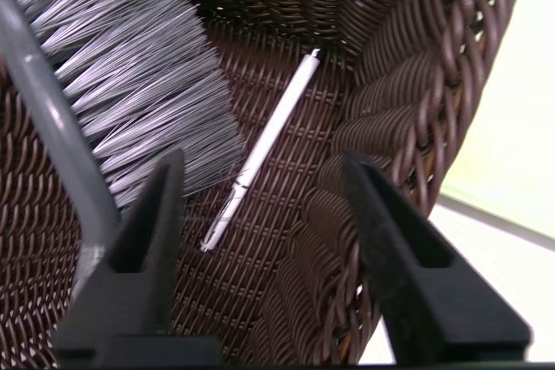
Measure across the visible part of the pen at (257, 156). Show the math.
Actual size ≈ 14.3 cm
Edge pixels: (204, 252), (318, 48)
Apparent size = √((318 − 204)² + (252 − 48)²) = 234 px
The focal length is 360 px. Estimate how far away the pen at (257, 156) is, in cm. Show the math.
Depth = focal length × actual size / apparent size = 360 × 14.3 / 234 = 22.0 cm
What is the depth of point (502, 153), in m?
0.185
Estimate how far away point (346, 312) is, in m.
0.118
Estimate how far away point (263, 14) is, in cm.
20.4
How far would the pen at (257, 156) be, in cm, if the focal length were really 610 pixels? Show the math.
Depth = focal length × actual size / apparent size = 610 × 14.3 / 234 = 37.3 cm
